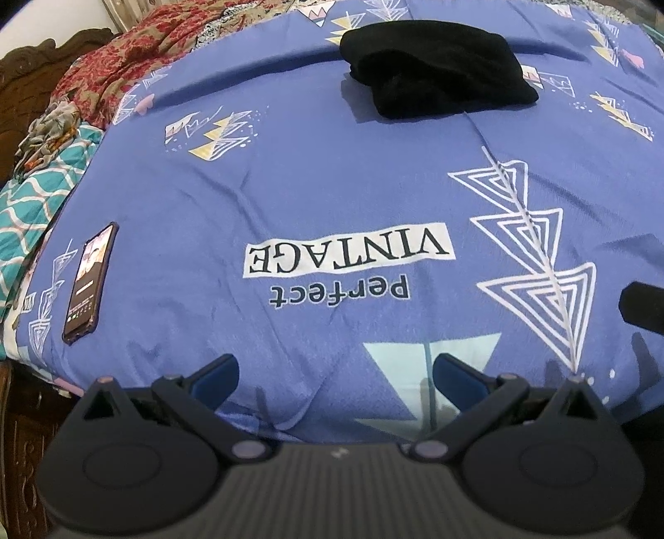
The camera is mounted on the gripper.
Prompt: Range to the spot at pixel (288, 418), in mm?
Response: 179mm

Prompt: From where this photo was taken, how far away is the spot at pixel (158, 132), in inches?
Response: 18.1in

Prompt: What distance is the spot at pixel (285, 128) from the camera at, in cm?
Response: 34.6cm

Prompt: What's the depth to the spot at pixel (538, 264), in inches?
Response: 7.5in

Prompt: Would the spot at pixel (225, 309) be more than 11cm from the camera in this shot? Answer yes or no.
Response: yes

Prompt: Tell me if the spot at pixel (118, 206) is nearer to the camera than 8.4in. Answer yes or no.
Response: no

